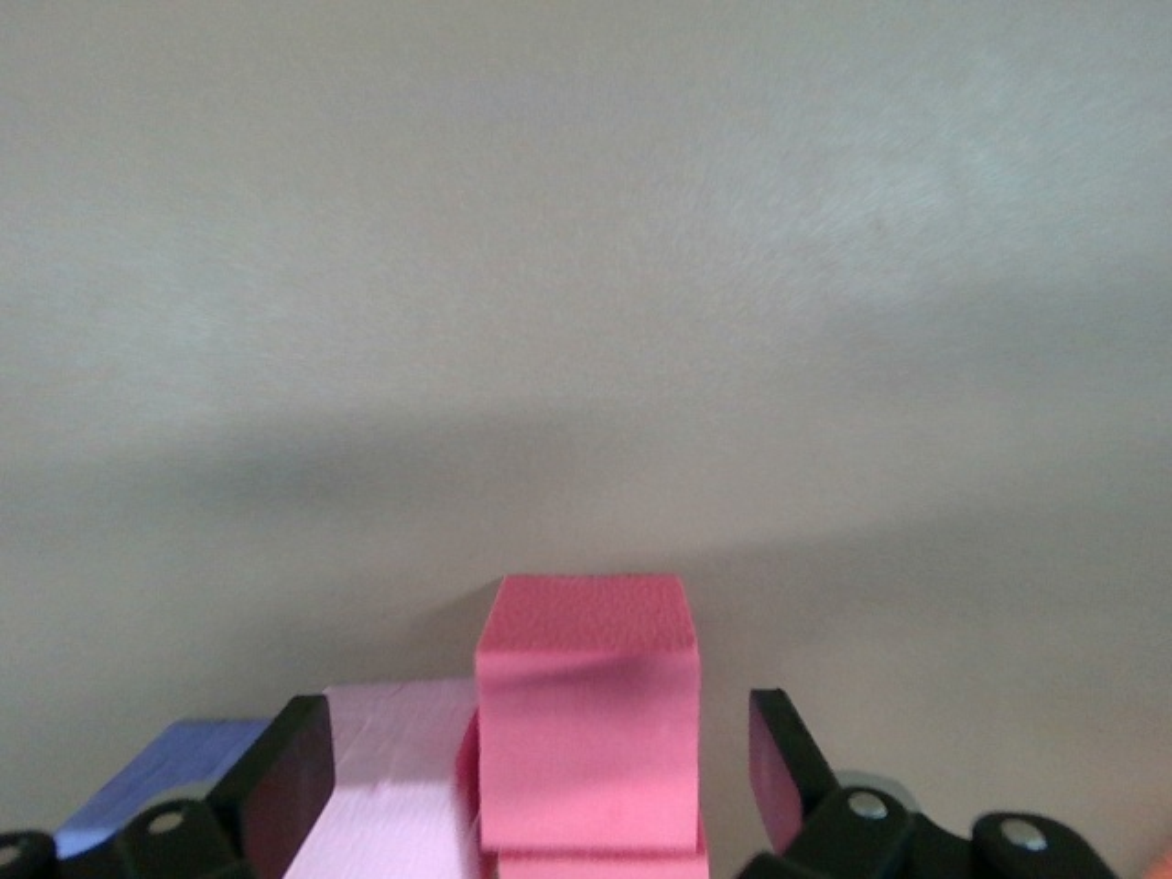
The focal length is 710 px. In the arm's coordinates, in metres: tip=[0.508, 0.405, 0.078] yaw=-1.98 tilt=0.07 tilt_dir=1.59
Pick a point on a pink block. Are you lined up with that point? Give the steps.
Pink block: at (588, 660)
Where the gripper would land: (551, 667)
Offset right in the picture ≈ 0.009 m
Offset up in the picture ≈ 0.002 m
Picture right, in the arm's axes = (cos(yaw), sin(yaw)) = (cos(-1.98), sin(-1.98)) = (-0.398, -0.917)
Picture up, in the arm's axes = (-sin(yaw), cos(yaw)) = (0.917, -0.398)
Move = offset right * picture right + offset up * picture up = 0.009 * (-0.398, -0.917) + 0.002 * (0.917, -0.398) = (-0.002, -0.009) m
Goal = tip + move = (0.508, 0.405) + (-0.002, -0.009) = (0.506, 0.396) m
Distance to move = sqrt((-0.002)^2 + (-0.009)^2) = 0.009 m
Lined up (within 0.02 m)? 0.009 < 0.02, so yes
